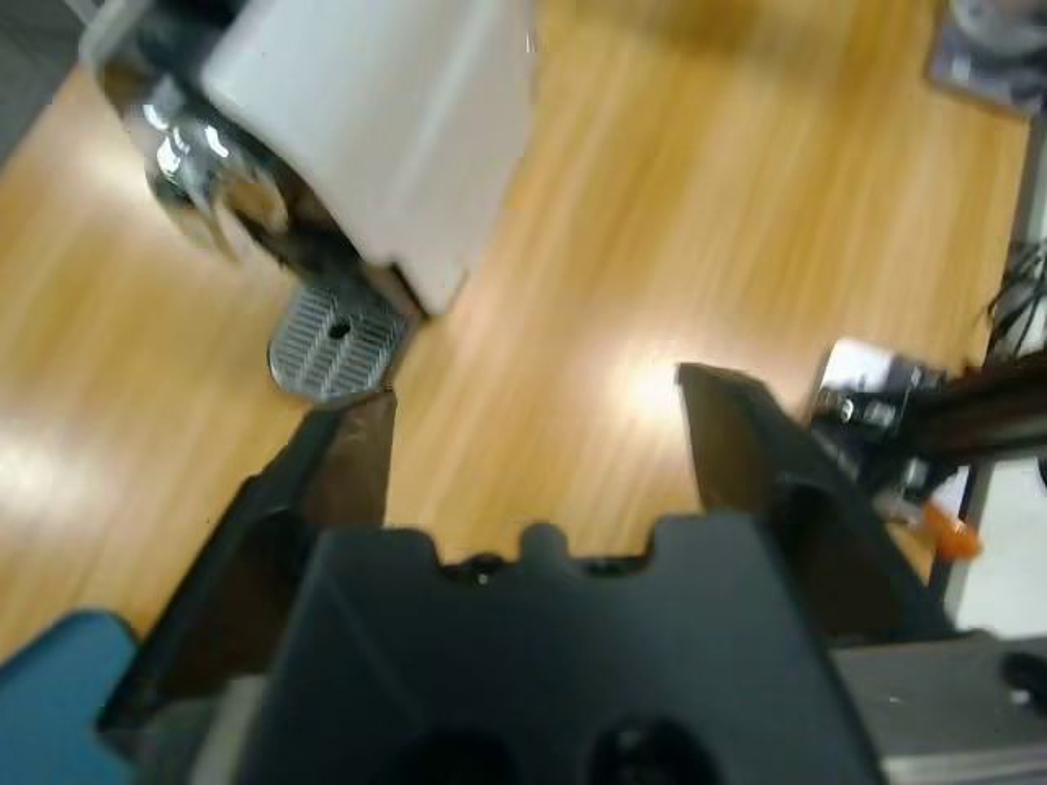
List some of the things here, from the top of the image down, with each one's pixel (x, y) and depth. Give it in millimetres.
1. white coffee machine: [373, 149]; 212 mm
2. blue plastic object: [53, 692]; 321 mm

